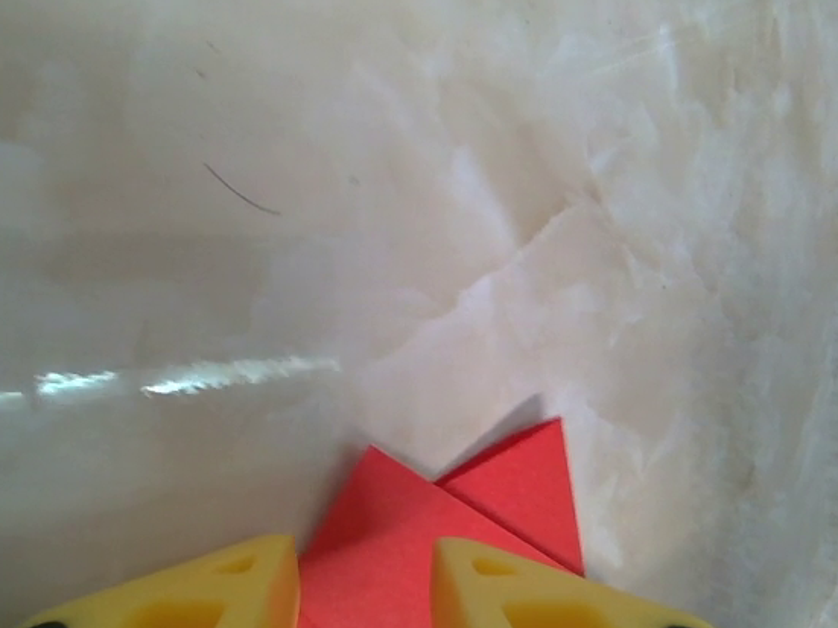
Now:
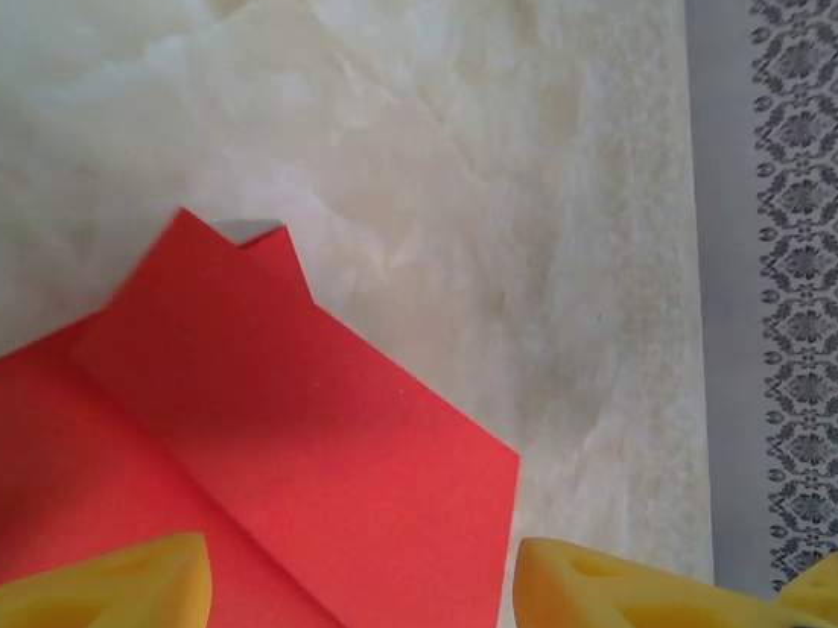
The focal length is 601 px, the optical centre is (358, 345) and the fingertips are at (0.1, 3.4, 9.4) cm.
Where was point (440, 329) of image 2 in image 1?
[688, 518]
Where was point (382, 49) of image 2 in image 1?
[664, 230]
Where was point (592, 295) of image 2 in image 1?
out of view
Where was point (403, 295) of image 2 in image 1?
[657, 490]
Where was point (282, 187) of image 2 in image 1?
[559, 406]
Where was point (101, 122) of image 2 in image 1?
[417, 381]
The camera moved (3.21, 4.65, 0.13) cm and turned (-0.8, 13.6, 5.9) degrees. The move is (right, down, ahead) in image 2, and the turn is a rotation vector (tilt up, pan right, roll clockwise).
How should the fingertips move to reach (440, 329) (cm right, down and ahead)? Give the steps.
In image 1: (688, 518)
Lens distortion: small
Corrected for the turn = (688, 518) rotated by (0.8, -13.6, -5.9) degrees = (534, 469)
Parallax in y = 469 - 329 = 140 px
Pixels from centre = 469 - 345 = 124 px
Depth = (focal length × move down - pixels from centre × move ahead) / parallax = (601 × 4.65 - 124 × 0.13) / 140 = (2794.65 - 16.12) / 140 = 2778.53 / 140 = 19.8 cm
Right of the camera = (x - centre x) × depth / focal length = (440 - 358) × 19.8 / 601 = 2.7 cm
Down from the camera = (y - centre y) × depth / focal length = (329 - 345) × 19.8 / 601 = -0.5 cm
From the fingertips = (right, down, depth) - fingertips = (2.7, -0.5, 19.8) - (0.1, 3.4, 9.4) = (2.6, -3.9, 10.4) cm
Between the fingers? no
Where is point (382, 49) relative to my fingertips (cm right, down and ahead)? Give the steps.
In image 1: (664, 230)
Lens distortion: small
Corrected for the turn = (664, 230) rotated by (0.8, -13.6, -5.9) degrees = (489, 210)
Parallax in y = 210 - 49 = 161 px
Pixels from centre = 210 - 345 = -135 px
Depth = (focal length × move down - pixels from centre × move ahead) / parallax = (601 × 4.65 - (-135) × 0.13) / 161 = (2794.65 - (-17.55)) / 161 = 2812.2 / 161 = 17.5 cm
Right of the camera = (x - centre x) × depth / focal length = (382 - 358) × 17.5 / 601 = 0.7 cm
Down from the camera = (y - centre y) × depth / focal length = (49 - 345) × 17.5 / 601 = -8.6 cm
From the fingertips = (right, down, depth) - fingertips = (0.7, -8.6, 17.5) - (0.1, 3.4, 9.4) = (0.6, -12.0, 8.1) cm
Between the fingers? no
